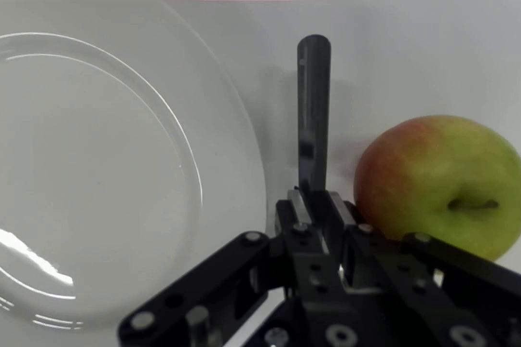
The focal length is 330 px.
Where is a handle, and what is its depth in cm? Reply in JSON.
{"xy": [314, 121], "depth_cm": 16.5}
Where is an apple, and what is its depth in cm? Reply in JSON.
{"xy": [442, 188], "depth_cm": 12.7}
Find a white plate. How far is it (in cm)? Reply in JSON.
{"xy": [229, 193], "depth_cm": 19.6}
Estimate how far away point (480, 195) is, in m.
0.126
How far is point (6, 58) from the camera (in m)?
0.189
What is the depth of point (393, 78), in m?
0.180
